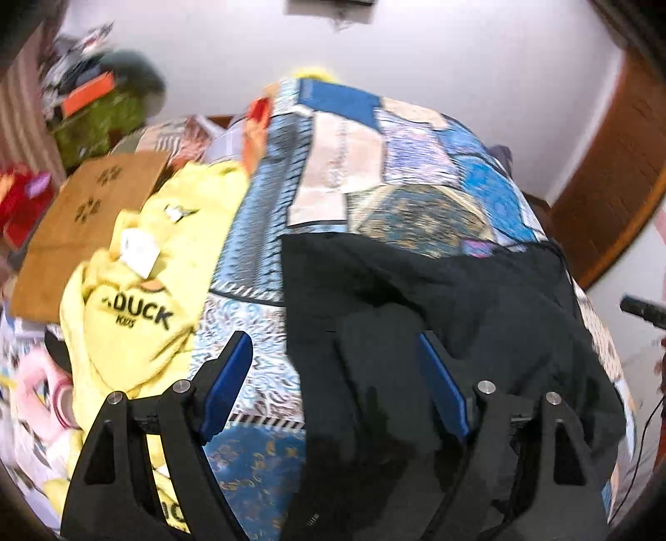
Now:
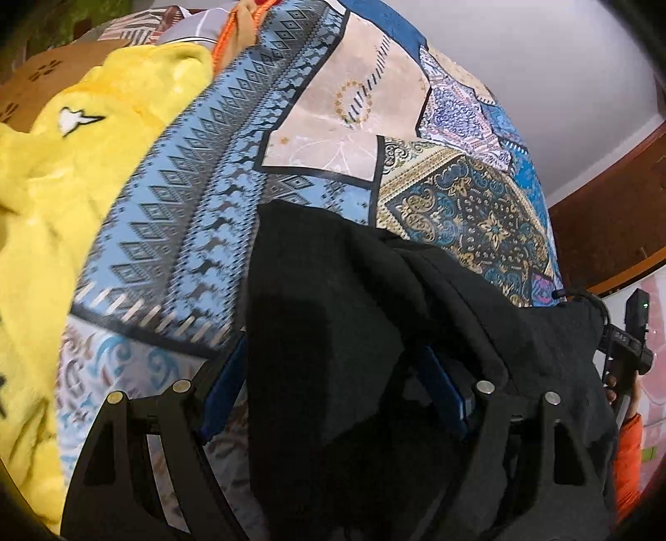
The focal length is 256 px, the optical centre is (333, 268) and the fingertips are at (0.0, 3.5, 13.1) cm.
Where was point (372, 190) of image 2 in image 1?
[347, 224]
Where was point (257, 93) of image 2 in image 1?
[276, 184]
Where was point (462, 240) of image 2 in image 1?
[403, 234]
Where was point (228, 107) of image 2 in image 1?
[263, 197]
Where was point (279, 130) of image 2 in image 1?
[294, 204]
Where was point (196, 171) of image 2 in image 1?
[256, 233]
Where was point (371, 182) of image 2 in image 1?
[345, 220]
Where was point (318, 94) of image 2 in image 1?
[310, 176]
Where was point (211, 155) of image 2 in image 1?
[261, 224]
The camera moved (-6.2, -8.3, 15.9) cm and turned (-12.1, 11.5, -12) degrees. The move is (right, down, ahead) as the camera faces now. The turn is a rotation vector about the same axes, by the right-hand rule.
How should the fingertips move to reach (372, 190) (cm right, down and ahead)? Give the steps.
In image 1: (347, 224)
Lens distortion: small
Corrected for the turn = (347, 224) rotated by (12.1, -11.5, 12) degrees = (310, 164)
Shift in x = 310 − 372 = -62 px
Pixels from centre = 310 − 333 = -23 px
Depth = (focal length × move right − pixels from centre × move ahead) / shift = (256 × (-6.2) − (-23) × 15.9) / (-62) = (-1587.2 − (-365.7)) / (-62) = -1221.5 / (-62) = 19.7 cm
Right of the camera ≈ 3.2 cm
Down from the camera ≈ -6.3 cm
Offset = (right, down, depth) − fingertips = (3.2, -6.3, 19.7) − (0.0, 3.5, 13.1) = (3.2, -9.8, 6.6) cm
Between the fingers? no
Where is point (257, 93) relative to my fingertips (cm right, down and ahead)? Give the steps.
In image 1: (276, 184)
Lens distortion: too large to triangulate
Depth ≈ 20.5 cm
Right of the camera ≈ -7.6 cm
Down from the camera ≈ -17.6 cm
Offset = (right, down, depth) − fingertips = (-7.6, -17.6, 20.5) − (0.0, 3.5, 13.1) = (-7.6, -21.1, 7.4) cm
Between the fingers? no
